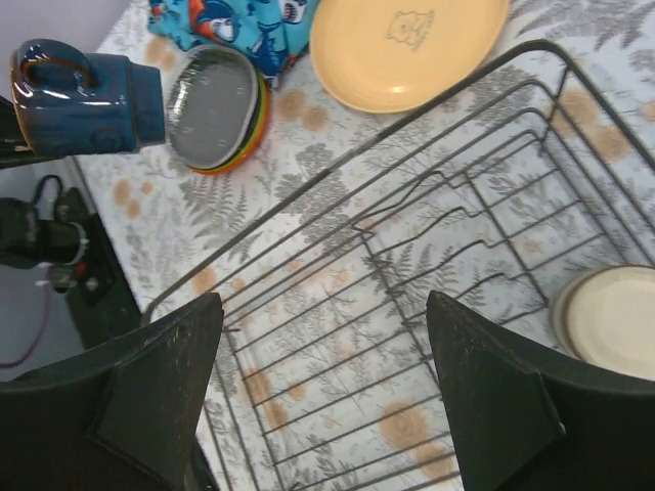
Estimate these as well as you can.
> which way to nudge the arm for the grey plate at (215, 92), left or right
Left.
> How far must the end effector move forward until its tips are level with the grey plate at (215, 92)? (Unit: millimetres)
385mm.
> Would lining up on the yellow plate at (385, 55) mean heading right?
Yes.
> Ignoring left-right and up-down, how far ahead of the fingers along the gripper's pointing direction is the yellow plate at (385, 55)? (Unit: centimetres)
34.2cm.
